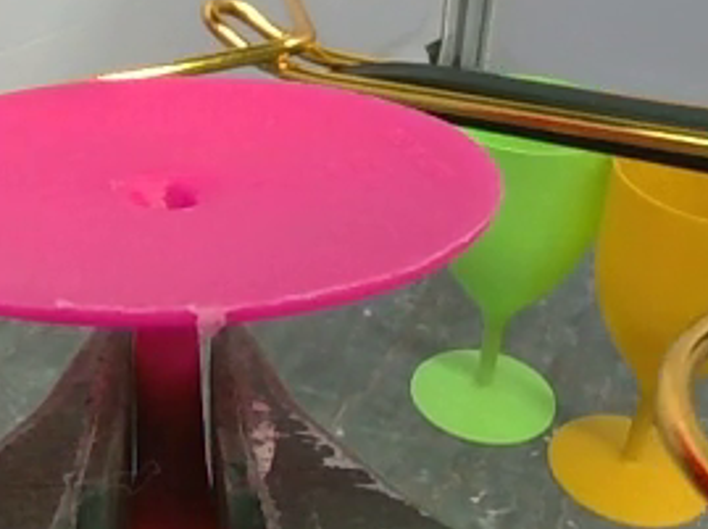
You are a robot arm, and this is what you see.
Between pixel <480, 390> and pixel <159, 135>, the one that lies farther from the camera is pixel <480, 390>.
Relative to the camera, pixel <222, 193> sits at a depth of 113 millimetres.
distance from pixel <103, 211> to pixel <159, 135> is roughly 22 millimetres
